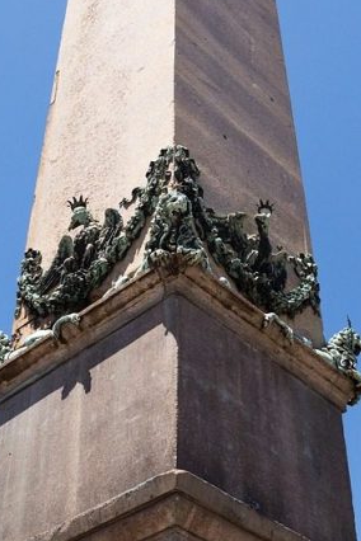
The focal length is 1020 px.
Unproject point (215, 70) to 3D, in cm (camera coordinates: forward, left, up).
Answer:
(808, -27, 153)

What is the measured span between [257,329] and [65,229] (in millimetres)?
1838

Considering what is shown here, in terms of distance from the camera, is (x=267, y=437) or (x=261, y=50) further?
(x=261, y=50)

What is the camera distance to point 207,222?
661 centimetres

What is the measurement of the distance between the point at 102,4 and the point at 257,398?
433 centimetres

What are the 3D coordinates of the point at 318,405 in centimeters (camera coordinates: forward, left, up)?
(668, -91, -89)

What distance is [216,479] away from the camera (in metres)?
5.36

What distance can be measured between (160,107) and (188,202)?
1217 mm

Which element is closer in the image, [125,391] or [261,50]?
[125,391]

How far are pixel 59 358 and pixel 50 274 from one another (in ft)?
2.48

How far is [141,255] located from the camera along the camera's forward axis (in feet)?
21.2

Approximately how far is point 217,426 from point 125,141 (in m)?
2.67

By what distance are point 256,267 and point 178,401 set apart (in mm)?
1705

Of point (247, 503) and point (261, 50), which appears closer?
point (247, 503)

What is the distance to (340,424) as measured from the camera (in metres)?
6.81

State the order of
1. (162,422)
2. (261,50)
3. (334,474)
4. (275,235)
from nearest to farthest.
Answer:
(162,422) → (334,474) → (275,235) → (261,50)

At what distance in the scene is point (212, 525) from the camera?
4.95 m

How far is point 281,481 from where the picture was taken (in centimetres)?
585

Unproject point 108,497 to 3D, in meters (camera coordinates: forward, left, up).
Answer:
(5.45, 0.39, -1.22)

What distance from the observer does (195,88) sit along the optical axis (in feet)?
24.9

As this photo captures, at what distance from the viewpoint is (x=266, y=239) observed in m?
7.22

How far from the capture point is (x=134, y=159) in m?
7.27

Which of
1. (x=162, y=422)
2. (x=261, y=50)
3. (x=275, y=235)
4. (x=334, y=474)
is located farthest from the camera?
(x=261, y=50)
